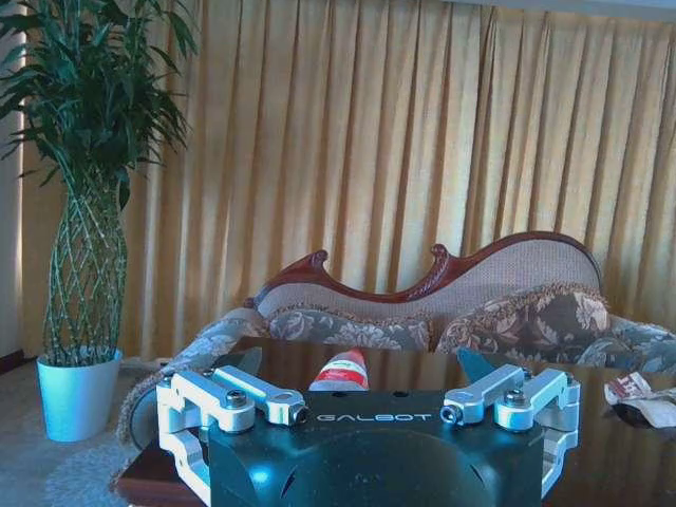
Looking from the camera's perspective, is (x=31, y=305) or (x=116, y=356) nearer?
(x=116, y=356)

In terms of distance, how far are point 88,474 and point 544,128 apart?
289.1cm

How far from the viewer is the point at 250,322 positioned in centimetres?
170.4

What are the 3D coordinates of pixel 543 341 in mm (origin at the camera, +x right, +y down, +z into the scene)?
(838, 341, 1709)

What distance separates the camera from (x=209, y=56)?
241.9cm

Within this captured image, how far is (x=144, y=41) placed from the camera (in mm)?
1909

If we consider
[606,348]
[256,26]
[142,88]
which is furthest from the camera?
[256,26]

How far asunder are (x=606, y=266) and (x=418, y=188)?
1.278 m

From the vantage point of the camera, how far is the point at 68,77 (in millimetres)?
1611

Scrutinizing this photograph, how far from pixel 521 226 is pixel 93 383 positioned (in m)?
2.408

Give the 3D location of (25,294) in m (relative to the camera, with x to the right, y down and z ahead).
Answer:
(-1.895, 0.213, 2.492)

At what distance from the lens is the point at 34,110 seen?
168.0cm

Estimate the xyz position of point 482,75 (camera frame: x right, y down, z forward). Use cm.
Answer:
(84.1, -108.5, 245.1)

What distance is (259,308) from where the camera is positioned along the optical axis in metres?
1.949

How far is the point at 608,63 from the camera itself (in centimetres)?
247.6

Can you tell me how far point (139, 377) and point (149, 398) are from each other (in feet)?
4.974

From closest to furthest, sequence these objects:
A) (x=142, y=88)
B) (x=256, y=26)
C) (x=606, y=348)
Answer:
1. (x=606, y=348)
2. (x=142, y=88)
3. (x=256, y=26)

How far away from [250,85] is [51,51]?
103.5 cm

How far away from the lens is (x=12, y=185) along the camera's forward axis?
2370mm

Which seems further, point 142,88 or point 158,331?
point 158,331

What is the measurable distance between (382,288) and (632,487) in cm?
208.4

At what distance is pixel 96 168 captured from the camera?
177.9 cm
